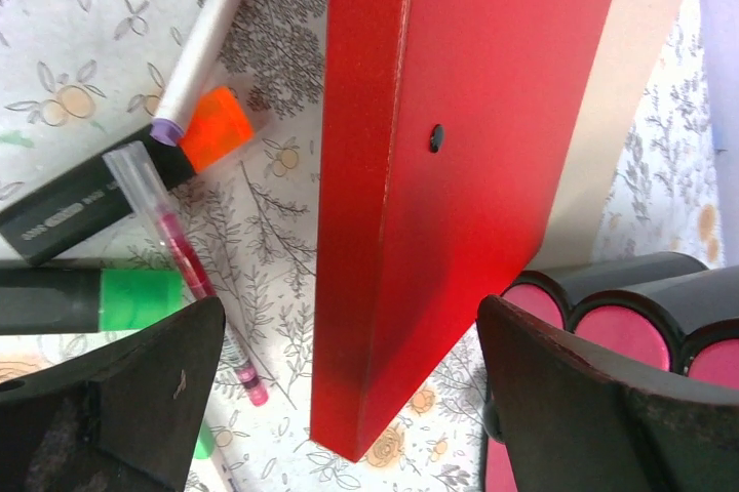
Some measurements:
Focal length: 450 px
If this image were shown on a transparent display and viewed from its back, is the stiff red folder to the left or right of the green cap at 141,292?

Left.

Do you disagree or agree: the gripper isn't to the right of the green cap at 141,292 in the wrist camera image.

Disagree.

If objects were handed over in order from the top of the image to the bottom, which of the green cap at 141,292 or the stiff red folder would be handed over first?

The stiff red folder.

